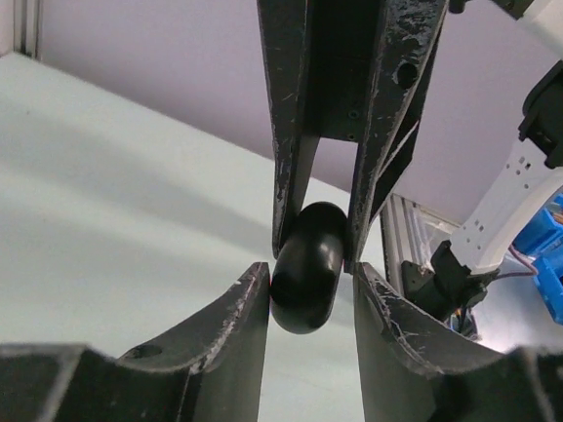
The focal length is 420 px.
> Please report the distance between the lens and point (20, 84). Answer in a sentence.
In camera coordinates, point (20, 84) has a depth of 27.2 inches.
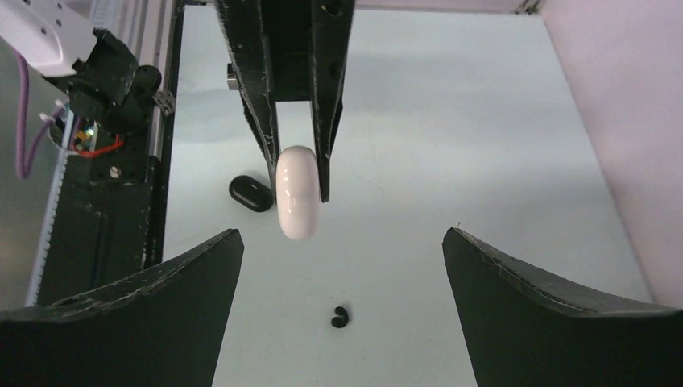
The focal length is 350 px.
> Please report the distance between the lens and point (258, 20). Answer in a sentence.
In camera coordinates, point (258, 20) has a depth of 6.7 inches.
